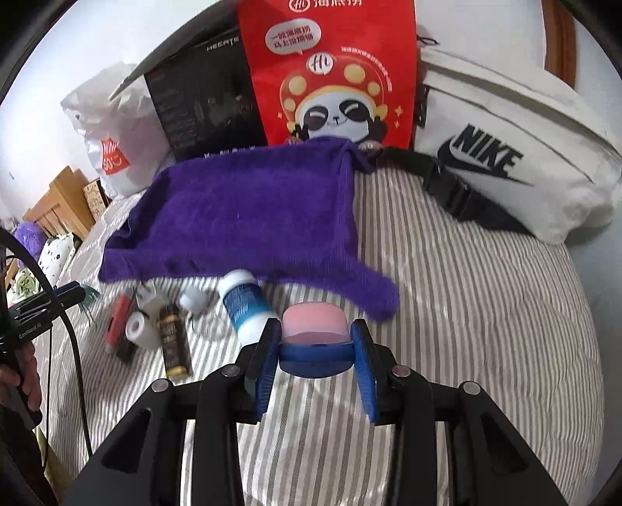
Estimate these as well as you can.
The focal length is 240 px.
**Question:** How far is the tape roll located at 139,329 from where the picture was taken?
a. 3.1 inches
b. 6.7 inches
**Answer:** b

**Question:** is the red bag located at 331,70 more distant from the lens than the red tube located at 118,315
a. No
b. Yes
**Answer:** b

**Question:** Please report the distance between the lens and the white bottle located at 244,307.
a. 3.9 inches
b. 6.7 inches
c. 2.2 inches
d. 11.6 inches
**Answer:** b

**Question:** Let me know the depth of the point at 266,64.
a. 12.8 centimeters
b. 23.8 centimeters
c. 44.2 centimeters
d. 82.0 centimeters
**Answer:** b

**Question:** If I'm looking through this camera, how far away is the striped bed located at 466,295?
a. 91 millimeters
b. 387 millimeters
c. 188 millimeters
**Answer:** c

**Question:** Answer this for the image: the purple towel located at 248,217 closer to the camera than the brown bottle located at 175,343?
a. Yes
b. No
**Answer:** b

